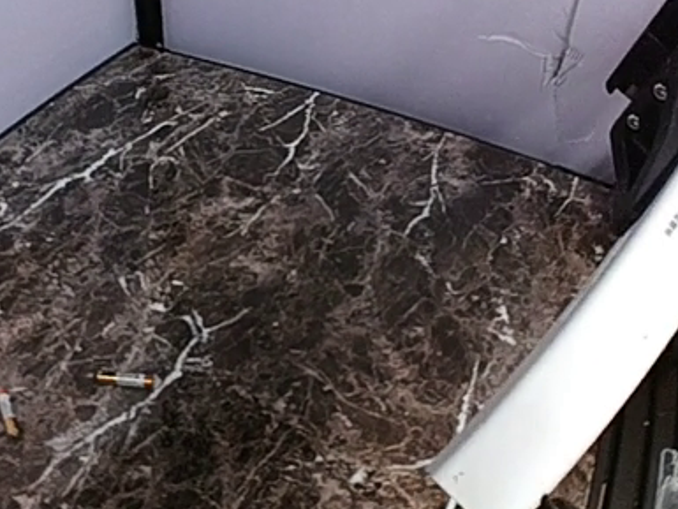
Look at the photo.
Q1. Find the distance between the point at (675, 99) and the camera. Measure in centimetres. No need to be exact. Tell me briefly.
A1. From the lens, the point at (675, 99) is about 19 centimeters away.

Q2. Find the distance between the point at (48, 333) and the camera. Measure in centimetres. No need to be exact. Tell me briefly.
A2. From the lens, the point at (48, 333) is about 46 centimeters away.

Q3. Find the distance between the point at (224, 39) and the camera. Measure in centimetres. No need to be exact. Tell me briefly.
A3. From the lens, the point at (224, 39) is about 86 centimeters away.

